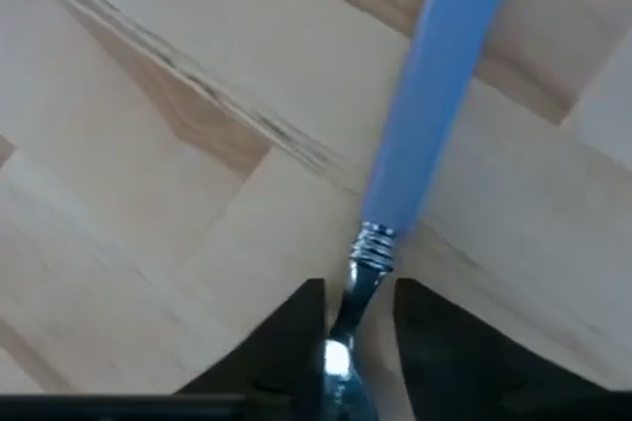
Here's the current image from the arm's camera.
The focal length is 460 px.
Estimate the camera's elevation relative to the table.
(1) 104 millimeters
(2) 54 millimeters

(1) 104 millimeters

